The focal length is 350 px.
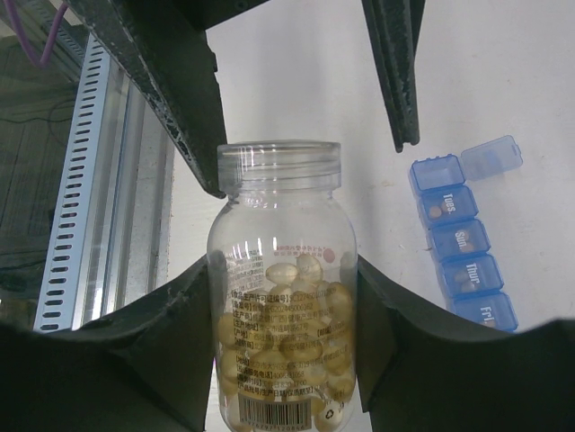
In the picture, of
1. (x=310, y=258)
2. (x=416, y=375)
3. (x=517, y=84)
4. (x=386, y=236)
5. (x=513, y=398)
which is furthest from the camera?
(x=517, y=84)

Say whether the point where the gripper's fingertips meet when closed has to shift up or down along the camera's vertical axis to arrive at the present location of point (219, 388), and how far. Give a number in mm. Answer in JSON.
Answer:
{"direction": "down", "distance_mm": 39}

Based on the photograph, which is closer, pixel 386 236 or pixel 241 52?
pixel 386 236

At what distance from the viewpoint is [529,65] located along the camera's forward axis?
328mm

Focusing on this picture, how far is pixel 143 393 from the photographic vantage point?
0.068 m

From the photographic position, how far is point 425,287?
27.8 cm

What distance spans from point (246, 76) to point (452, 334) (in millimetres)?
358

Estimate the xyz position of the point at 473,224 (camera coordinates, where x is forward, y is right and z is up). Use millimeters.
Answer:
(268, 142, -5)

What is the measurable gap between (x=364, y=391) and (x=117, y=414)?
0.251 ft

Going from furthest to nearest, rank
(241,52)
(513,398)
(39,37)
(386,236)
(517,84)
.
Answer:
(39,37) > (241,52) > (517,84) > (386,236) > (513,398)

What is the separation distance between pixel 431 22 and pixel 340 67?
0.107 m

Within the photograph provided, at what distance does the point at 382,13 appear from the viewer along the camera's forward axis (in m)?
0.087

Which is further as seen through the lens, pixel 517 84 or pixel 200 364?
pixel 517 84

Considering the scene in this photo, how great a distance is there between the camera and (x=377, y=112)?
1.096ft

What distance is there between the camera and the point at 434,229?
10.80 inches

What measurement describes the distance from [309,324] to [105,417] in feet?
0.187

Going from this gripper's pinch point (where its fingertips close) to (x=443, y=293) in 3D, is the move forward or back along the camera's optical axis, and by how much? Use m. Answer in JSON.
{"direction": "forward", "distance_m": 0.120}

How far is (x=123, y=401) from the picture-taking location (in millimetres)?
64

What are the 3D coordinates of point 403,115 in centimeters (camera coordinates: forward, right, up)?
(9.8, 3.2, 2.9)

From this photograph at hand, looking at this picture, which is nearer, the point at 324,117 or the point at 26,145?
the point at 324,117

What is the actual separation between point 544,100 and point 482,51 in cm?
7.5

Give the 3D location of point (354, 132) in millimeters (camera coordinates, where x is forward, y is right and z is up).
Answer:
(331, 62, 81)

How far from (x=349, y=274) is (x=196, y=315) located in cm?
4.9

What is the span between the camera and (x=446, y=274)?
261 mm

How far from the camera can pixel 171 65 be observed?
11.2 centimetres

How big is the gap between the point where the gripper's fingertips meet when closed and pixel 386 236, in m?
0.168

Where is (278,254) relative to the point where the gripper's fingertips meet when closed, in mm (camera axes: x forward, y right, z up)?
(-48, -1, 7)
